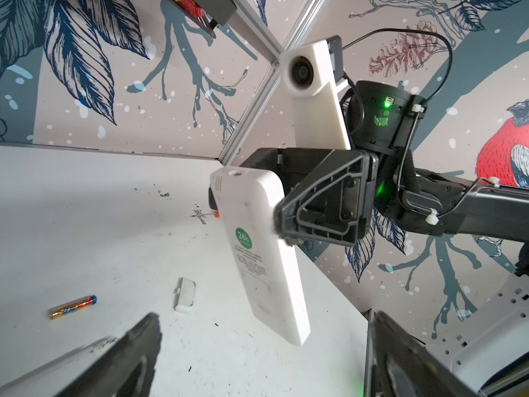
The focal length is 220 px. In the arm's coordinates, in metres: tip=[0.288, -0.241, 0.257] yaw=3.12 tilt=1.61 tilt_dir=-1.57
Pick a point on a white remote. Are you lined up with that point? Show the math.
White remote: pixel (259, 254)
Going straight down, the gripper lands: below the image
Offset right in the image: about 0.001 m
Offset up in the image: about 0.046 m
Image right, in the arm's axes = (cos(yaw), sin(yaw)) = (cos(3.12), sin(3.12)) = (-1.000, 0.022)
Image up, in the arm's axes = (-sin(yaw), cos(yaw)) = (-0.022, -1.000)
Move = offset right * image right + offset up * image up = 0.001 * (-1.000, 0.022) + 0.046 * (-0.022, -1.000) = (-0.002, -0.046) m
New position = tip + move = (0.288, -0.241) + (-0.002, -0.046) = (0.286, -0.287) m
Length of the move = sqrt((-0.002)^2 + (-0.046)^2) = 0.046 m
Lined up (within 0.02 m)? 0.046 >= 0.02, so no
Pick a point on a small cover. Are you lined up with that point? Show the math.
Small cover: pixel (185, 299)
Going straight down, the gripper lands: below the image
Offset right in the image: about 0.009 m
Offset up in the image: about 0.192 m
Image right, in the arm's axes = (cos(yaw), sin(yaw)) = (cos(3.12), sin(3.12)) = (-1.000, 0.022)
Image up, in the arm's axes = (-sin(yaw), cos(yaw)) = (-0.022, -1.000)
Move = offset right * image right + offset up * image up = 0.009 * (-1.000, 0.022) + 0.192 * (-0.022, -1.000) = (-0.013, -0.192) m
New position = tip + move = (0.288, -0.241) + (-0.013, -0.192) = (0.275, -0.433) m
Length of the move = sqrt((-0.013)^2 + (-0.192)^2) = 0.192 m
Lined up (within 0.02 m)? 0.192 >= 0.02, so no
